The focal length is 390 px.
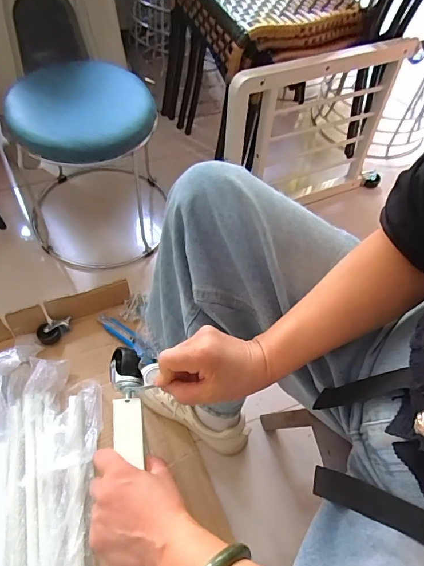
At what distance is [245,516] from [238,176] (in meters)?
0.58

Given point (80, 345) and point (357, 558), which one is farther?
point (80, 345)

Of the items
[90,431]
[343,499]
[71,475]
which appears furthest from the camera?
[90,431]

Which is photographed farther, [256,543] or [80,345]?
[80,345]

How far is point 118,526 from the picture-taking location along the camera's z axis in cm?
29.8

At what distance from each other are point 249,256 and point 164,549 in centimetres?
29.5

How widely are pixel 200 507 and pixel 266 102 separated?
82.0 centimetres

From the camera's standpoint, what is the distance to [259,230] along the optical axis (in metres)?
0.43

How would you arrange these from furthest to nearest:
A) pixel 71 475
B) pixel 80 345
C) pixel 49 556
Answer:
pixel 80 345 > pixel 71 475 > pixel 49 556

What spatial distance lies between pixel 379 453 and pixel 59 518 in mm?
517

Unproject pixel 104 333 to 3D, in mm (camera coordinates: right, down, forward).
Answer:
(-236, 119, 827)

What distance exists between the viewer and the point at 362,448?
374 millimetres

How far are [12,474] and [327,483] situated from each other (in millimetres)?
517

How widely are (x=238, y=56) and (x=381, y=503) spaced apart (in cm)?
79.1

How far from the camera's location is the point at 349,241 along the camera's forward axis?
46.6cm

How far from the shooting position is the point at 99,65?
0.85 meters

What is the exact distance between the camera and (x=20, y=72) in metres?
1.10

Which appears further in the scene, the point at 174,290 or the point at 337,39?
the point at 337,39

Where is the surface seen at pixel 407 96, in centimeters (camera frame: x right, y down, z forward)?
(63.2, -57.7, 140.4)

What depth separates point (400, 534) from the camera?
310 mm

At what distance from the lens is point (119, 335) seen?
2.702 ft

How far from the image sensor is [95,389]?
72.2 centimetres

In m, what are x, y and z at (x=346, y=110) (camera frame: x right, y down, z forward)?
(0.397, -0.490, 1.276)
